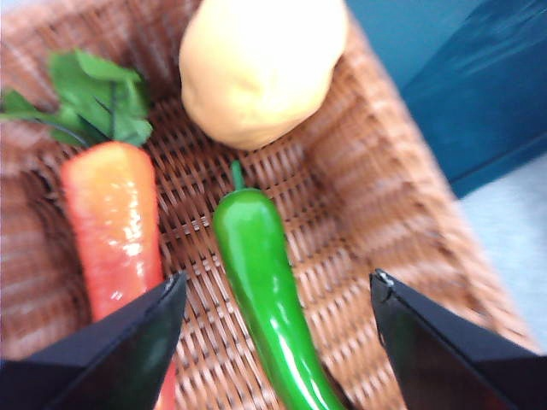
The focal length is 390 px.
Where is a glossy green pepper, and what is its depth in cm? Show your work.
Pixel: (261, 290)
Edges: (237, 303), (295, 283)
Size in the image = √((295 − 237)² + (303 − 283)²) = 61 px
Real size ≈ 2.9 cm
Depth = focal length × real size ÷ size in the image = 390 × 2.9 ÷ 61 = 18.5 cm
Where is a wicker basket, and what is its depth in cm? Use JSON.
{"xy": [376, 188], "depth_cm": 18.9}
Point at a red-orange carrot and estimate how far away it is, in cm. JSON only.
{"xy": [112, 213], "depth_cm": 17.2}
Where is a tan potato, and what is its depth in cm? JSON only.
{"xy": [255, 64], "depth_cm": 15.5}
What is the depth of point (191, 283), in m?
0.21
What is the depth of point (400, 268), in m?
0.19
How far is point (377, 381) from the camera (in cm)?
20.3
